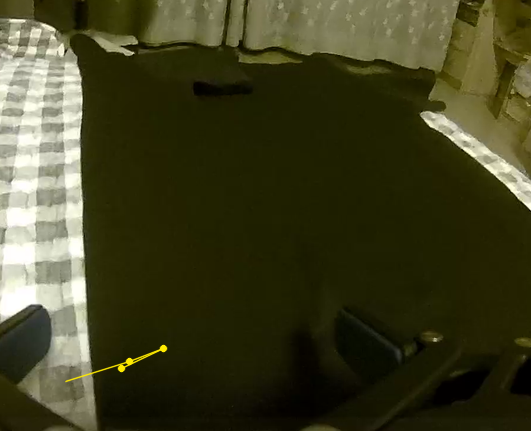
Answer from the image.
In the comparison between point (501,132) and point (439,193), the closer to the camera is point (439,193).
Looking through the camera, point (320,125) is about 36.7 cm away.
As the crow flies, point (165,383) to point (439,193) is 23.5 cm.
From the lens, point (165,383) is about 15.5 cm away.
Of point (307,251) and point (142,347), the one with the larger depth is point (307,251).
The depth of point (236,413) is 15.0 cm.
